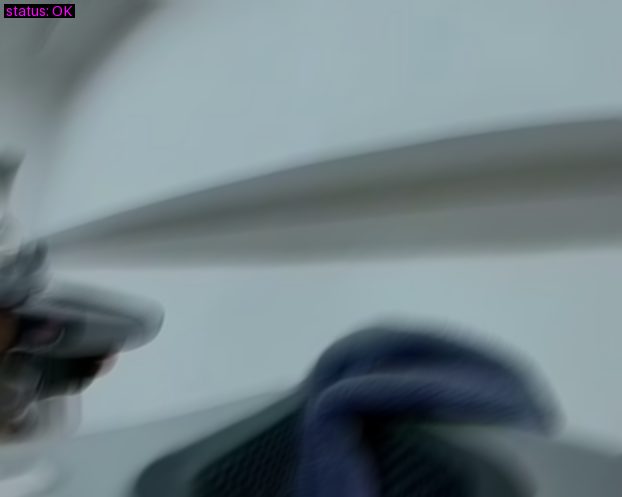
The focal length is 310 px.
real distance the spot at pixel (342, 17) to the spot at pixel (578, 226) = 0.63 meters
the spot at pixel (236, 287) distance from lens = 0.78 meters
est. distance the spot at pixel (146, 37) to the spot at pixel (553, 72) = 1.69 meters
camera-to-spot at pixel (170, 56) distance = 1.01 meters
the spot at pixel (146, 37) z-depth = 1.26 meters
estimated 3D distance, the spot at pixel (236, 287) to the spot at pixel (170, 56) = 0.91 meters
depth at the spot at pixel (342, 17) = 0.57 meters
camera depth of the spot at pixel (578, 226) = 0.40 meters
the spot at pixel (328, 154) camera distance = 0.51 meters
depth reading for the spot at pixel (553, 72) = 0.33 meters
